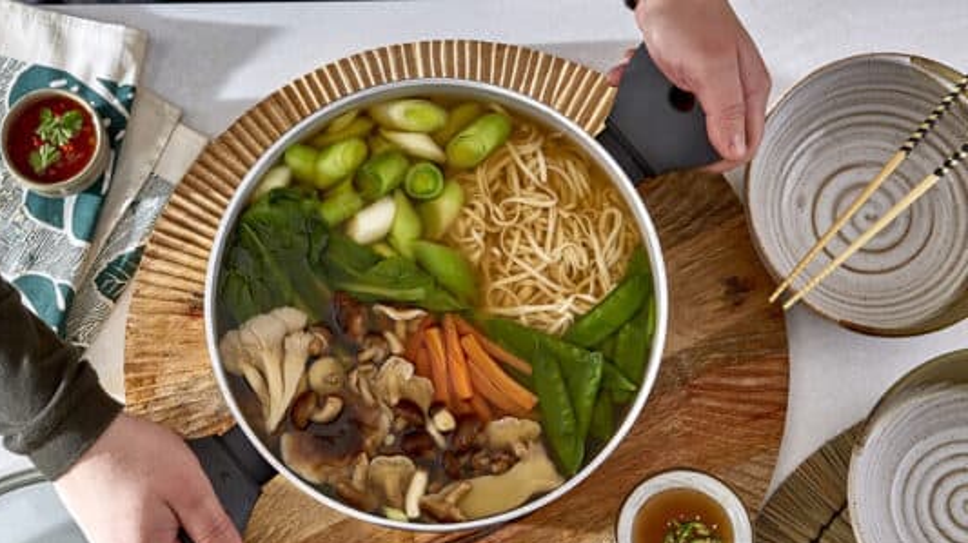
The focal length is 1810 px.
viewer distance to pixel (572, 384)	1044 mm.
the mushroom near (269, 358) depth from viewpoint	1036 mm.
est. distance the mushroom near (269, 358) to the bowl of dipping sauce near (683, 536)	272 mm.
